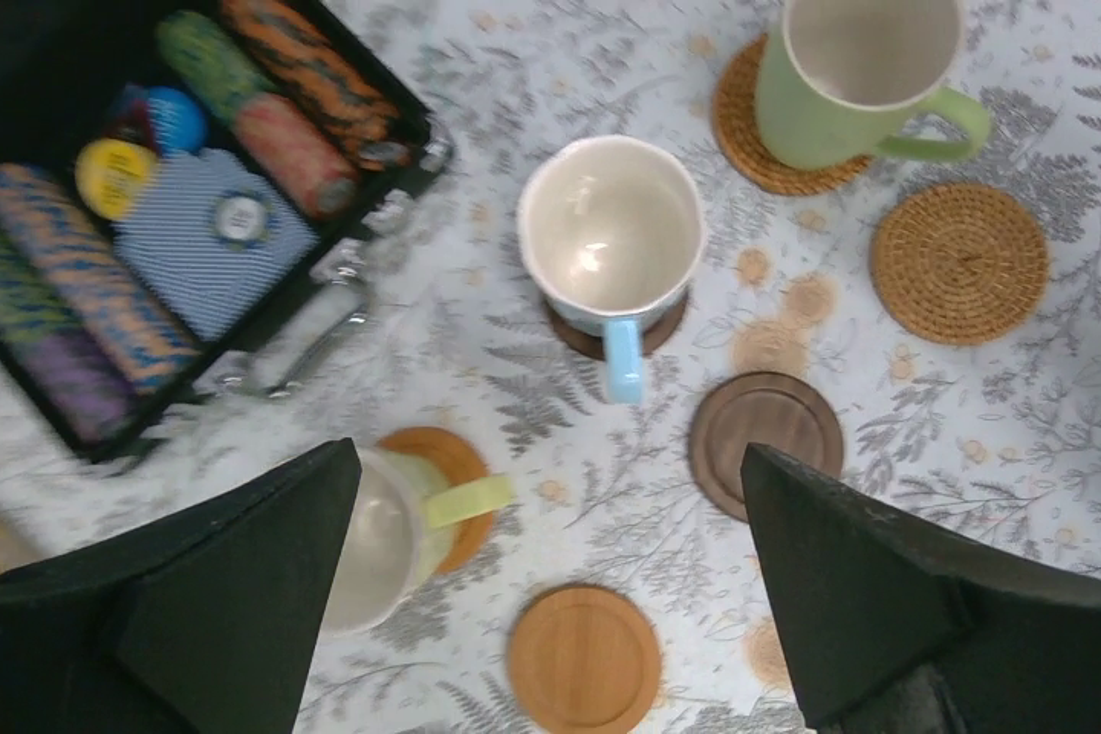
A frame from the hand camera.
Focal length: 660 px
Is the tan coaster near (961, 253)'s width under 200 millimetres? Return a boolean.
True
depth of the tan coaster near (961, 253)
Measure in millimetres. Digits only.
384
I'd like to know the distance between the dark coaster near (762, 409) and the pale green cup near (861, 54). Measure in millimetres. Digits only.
203
